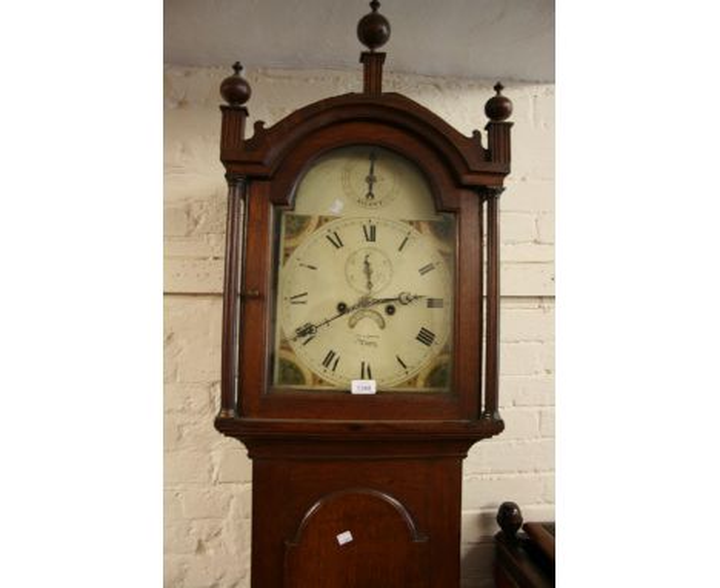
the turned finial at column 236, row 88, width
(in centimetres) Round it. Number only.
5
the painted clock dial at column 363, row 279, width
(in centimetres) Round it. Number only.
30
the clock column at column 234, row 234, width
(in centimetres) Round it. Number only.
3
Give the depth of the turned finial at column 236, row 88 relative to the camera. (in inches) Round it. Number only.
46
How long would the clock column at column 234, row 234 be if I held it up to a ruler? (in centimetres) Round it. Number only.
59
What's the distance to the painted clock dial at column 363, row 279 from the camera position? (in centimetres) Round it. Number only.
118
